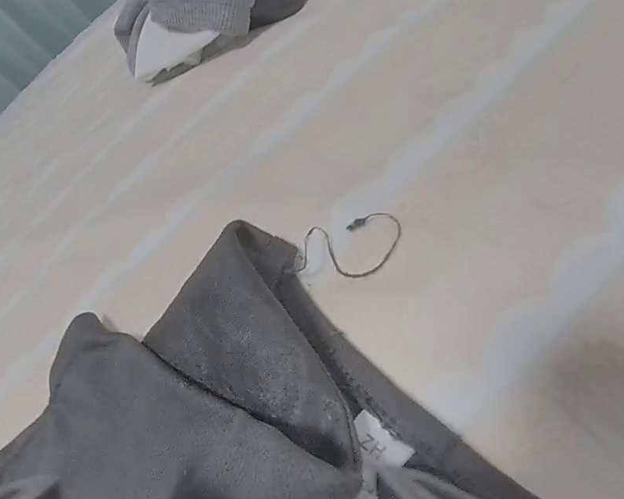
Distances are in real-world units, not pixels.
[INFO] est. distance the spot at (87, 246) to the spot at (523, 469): 0.249 m
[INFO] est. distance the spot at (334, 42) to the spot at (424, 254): 0.167 m
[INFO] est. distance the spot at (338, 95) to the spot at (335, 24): 0.084 m
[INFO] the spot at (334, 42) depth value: 0.242 m
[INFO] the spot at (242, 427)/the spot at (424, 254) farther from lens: the spot at (424, 254)
